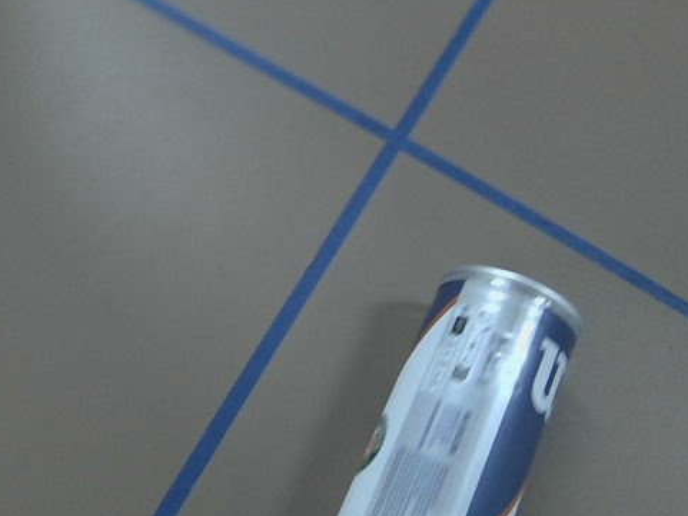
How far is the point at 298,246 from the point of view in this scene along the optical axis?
0.384 m

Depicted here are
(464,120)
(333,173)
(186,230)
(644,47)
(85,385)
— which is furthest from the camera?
(644,47)

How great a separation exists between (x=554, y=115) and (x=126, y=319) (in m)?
0.296

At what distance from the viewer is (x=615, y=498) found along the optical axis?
14.39 inches

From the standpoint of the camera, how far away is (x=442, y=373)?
308 millimetres

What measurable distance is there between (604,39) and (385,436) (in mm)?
325

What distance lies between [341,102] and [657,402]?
0.845ft

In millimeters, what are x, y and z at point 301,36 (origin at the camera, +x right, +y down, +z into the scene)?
(-28, -142, 431)

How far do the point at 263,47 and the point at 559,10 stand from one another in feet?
0.683

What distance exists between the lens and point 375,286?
38.3 cm

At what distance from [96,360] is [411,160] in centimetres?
21.8

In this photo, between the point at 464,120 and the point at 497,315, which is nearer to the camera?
the point at 497,315

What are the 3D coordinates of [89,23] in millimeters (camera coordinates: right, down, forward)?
(-158, -145, 409)

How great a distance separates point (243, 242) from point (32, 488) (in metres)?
0.169

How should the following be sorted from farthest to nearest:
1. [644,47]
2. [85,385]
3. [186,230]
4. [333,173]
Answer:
[644,47] > [333,173] > [186,230] > [85,385]

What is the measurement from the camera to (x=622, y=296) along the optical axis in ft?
1.335

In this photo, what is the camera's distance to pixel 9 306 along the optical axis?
34.5 centimetres

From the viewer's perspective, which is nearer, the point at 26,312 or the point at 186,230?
the point at 26,312

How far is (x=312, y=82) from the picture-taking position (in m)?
0.421

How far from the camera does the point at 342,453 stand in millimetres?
349

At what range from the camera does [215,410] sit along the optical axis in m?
0.345

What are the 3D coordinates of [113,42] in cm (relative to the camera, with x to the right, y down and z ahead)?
(-14.2, -13.3, 40.7)

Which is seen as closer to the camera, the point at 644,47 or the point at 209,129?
the point at 209,129
